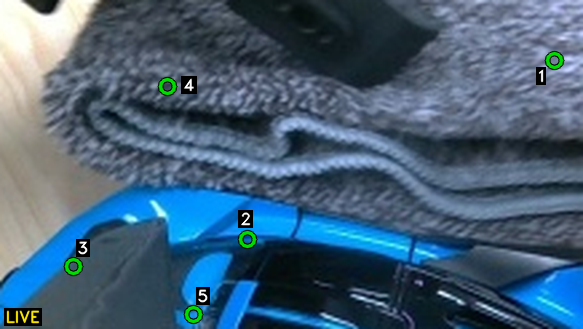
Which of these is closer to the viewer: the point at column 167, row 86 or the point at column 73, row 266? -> point at column 73, row 266
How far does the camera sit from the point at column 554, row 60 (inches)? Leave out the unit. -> 4.5
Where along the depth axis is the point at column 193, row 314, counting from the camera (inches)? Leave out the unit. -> 4.2
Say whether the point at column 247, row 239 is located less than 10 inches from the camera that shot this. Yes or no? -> Yes
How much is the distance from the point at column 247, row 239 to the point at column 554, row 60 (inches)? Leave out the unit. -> 2.8
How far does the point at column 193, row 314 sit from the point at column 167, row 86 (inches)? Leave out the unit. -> 1.9
